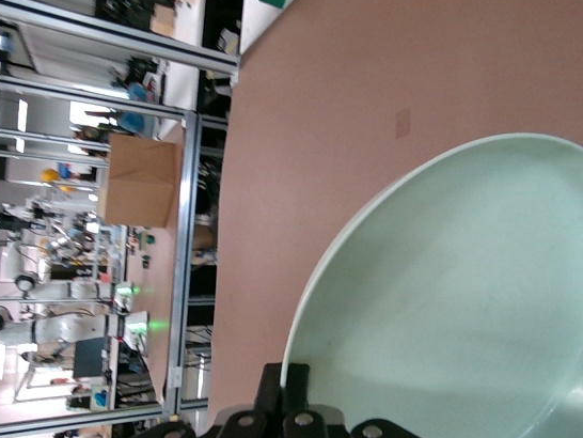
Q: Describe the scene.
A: A large, round, pale green dish sits on a pinkish-tan surface, with part of a black gripper at the bottom edge. The view is turned sideways, and behind the surface is a cluttered lab with metal framing, a cardboard box and white robot arms.
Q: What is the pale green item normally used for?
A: Holding or serving food
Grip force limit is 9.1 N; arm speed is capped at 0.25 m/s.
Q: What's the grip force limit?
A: 9.1 N
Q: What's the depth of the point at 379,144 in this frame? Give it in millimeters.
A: 465
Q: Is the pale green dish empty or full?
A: The part of the dish in view is empty.
